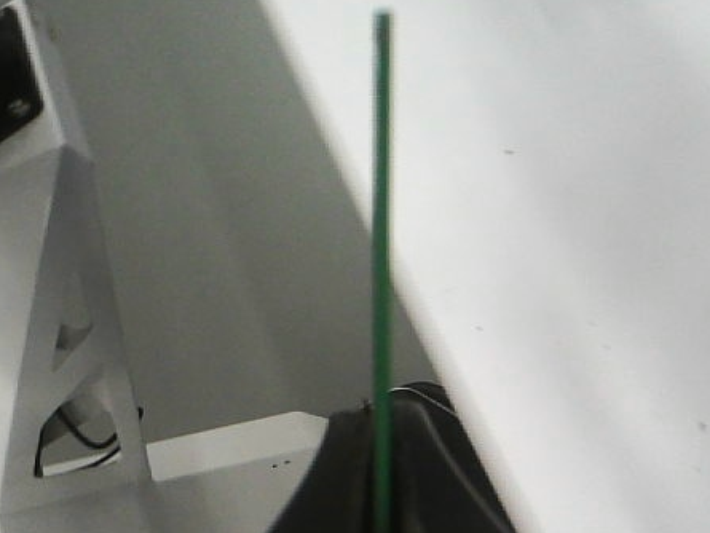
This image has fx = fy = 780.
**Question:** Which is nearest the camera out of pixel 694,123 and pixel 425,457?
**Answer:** Pixel 425,457

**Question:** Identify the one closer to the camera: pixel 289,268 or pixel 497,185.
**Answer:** Pixel 497,185

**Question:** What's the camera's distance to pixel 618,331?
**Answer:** 25.4 centimetres

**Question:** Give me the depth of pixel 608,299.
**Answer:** 25.8 centimetres

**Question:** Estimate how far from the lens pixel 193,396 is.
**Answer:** 120.3 centimetres

